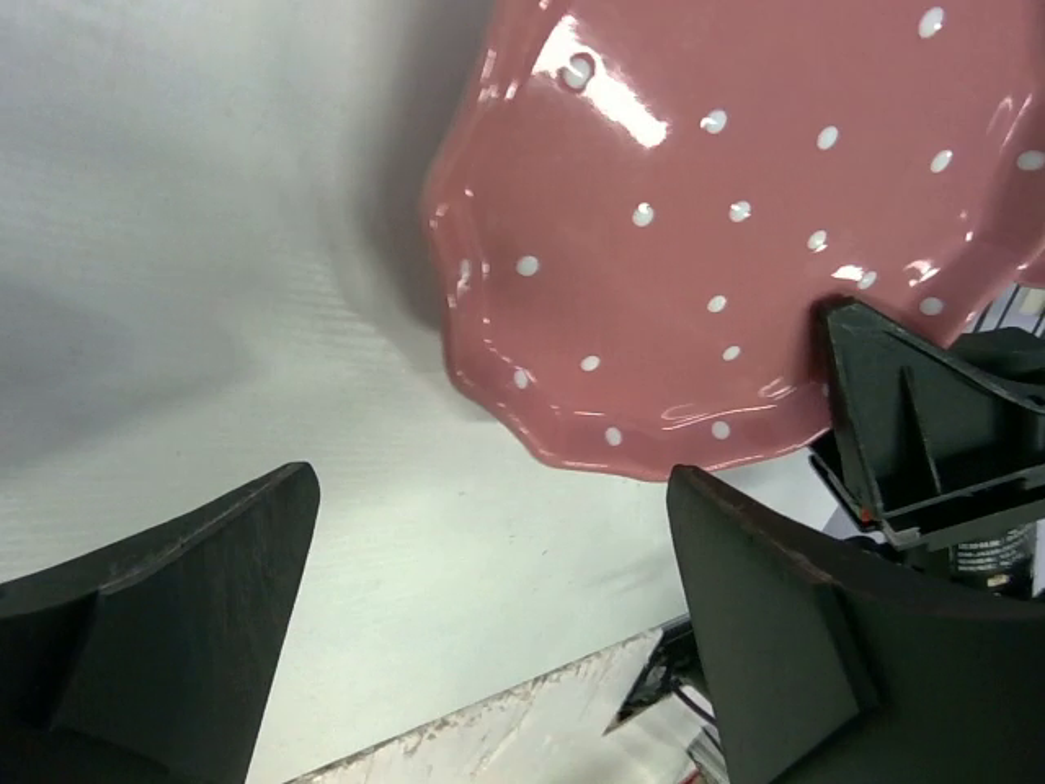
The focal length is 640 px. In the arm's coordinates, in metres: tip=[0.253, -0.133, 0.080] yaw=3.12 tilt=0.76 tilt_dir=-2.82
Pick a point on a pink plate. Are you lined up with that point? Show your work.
Pink plate: pixel (665, 175)
Where the gripper would land if lowered vertically: (354, 362)
Error right in the picture ≈ 0.078 m
Error up in the picture ≈ 0.049 m
Picture right, in the arm's axes = (cos(yaw), sin(yaw)) = (cos(3.12), sin(3.12)) = (-1.000, 0.022)
Picture up, in the arm's axes = (-sin(yaw), cos(yaw)) = (-0.022, -1.000)
Move = error right × picture right + error up × picture up = 0.078 × (-1.000, 0.022) + 0.049 × (-0.022, -1.000) = (-0.079, -0.047) m
New position = tip + move = (0.253, -0.133) + (-0.079, -0.047) = (0.174, -0.180) m
Distance to move = √((-0.079)² + (-0.047)²) = 0.092 m
Lined up (within 0.02 m)? 0.092 ≥ 0.02, so no
